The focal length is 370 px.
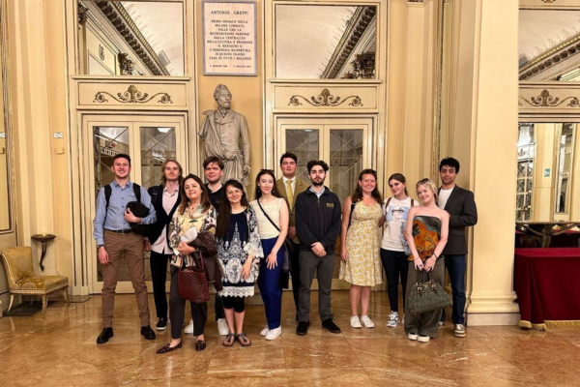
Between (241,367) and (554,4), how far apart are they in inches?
235

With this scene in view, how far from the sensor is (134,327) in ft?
11.9

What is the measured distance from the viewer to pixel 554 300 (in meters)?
3.52

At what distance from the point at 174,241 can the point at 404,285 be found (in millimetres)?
2151

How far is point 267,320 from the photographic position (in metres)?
3.43

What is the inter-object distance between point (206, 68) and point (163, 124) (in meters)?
0.93

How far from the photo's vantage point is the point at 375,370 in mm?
2709

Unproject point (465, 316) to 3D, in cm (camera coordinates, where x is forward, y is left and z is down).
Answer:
(363, -172, 121)

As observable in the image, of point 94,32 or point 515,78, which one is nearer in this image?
point 515,78

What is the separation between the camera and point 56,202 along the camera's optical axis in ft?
15.8

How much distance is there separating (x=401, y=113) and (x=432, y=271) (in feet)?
8.39

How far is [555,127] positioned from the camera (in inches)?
199

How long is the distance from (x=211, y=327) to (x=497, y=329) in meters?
2.73

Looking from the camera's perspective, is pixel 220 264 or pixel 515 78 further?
pixel 515 78

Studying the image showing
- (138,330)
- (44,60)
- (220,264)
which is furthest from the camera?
(44,60)

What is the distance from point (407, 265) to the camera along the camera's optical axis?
3.49 m

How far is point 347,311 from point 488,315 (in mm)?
1401

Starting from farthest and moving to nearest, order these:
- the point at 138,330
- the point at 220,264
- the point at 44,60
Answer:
the point at 44,60 → the point at 138,330 → the point at 220,264

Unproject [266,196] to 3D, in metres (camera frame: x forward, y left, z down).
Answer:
(3.21, 0.20, 0.03)

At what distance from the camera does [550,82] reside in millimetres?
4887

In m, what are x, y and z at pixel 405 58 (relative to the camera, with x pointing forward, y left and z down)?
(4.99, -1.55, -1.81)

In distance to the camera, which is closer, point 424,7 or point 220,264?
point 220,264

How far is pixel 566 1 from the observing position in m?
5.03
